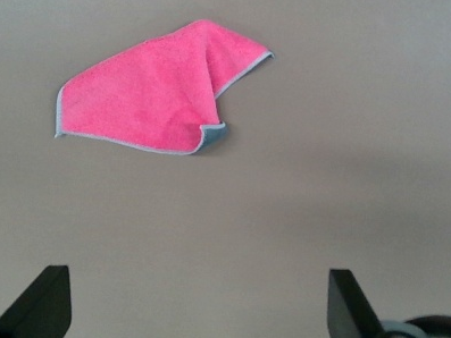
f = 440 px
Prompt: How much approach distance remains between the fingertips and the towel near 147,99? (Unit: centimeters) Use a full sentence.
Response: In the pointing direction, the distance still to close between the jaws and the towel near 147,99 is 40.7 cm.

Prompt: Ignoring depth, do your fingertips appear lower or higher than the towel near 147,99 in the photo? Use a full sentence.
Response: The fingertips are lower in the photo.

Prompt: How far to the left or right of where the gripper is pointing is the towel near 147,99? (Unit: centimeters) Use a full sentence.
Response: The lateral move that lines the hand up with the towel near 147,99 is 9.4 cm left.

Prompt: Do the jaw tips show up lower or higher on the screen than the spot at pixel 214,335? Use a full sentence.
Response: The jaw tips are higher in the picture.

